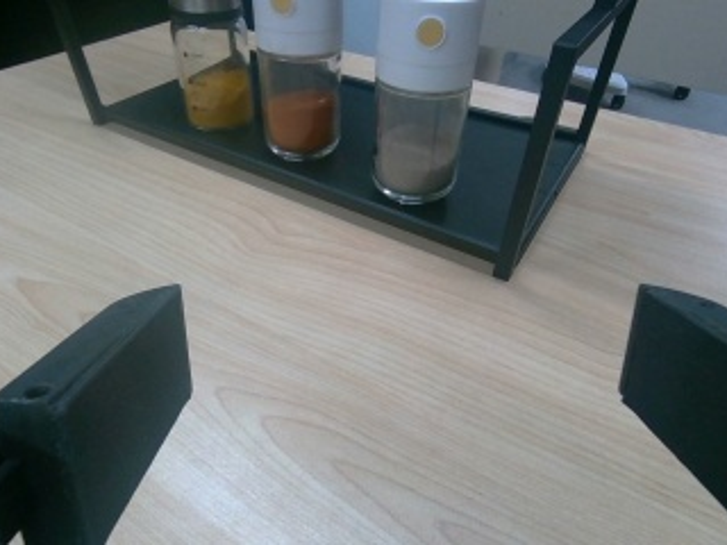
### By what amount is the spot at pixel (682, 214) deeper than the spot at pixel (725, 425)?
26.4 cm

### Say which is more distant from the camera: the spot at pixel (523, 509) or the spot at pixel (612, 101).
the spot at pixel (612, 101)

### Compute the depth of the spot at pixel (503, 126) in camera coordinates.
42.3 cm

### How much distance separates the camera from the spot at pixel (425, 443)?
20.3 cm

### I want to know how far the spot at pixel (619, 280) is from the camera.
28.4 cm

### how far is the spot at pixel (612, 101) from the spot at pixel (503, 126) in real life
202.4 cm

### What is the true 3D distance from the spot at pixel (725, 425) to the spot at pixel (682, 214)?
31.7 cm

